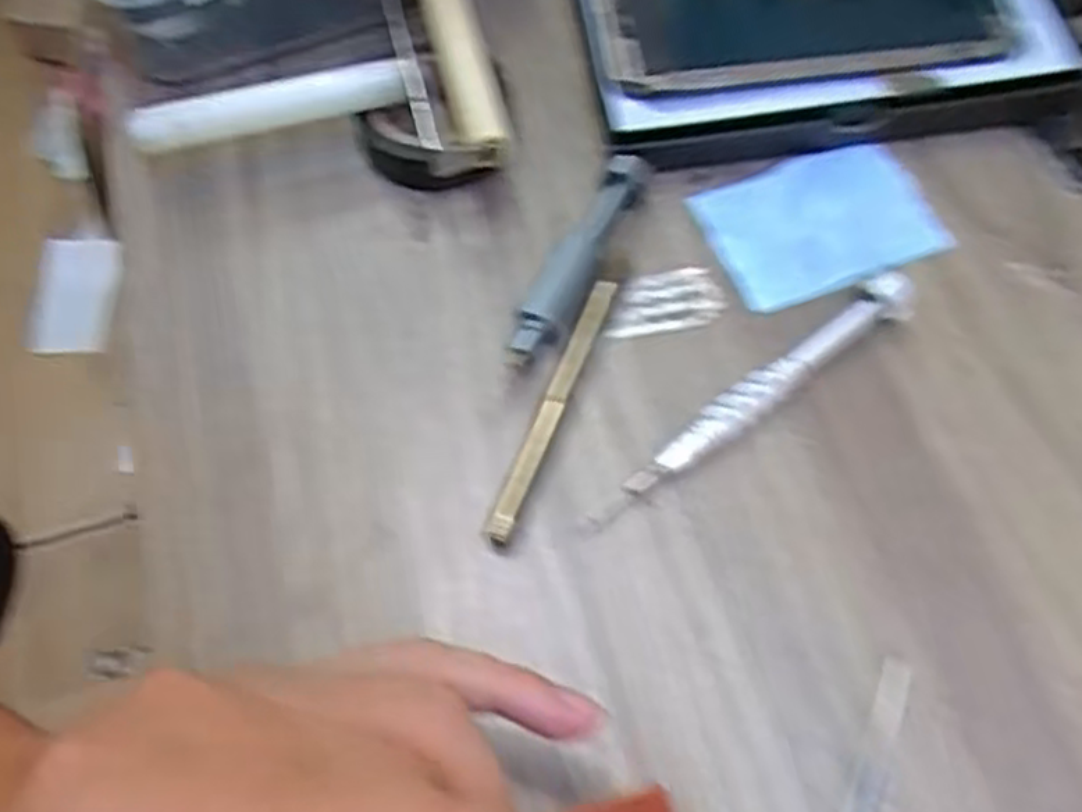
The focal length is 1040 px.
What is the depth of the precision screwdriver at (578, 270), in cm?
35.0
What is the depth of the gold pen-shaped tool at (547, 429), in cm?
32.7
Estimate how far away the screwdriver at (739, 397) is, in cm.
32.4
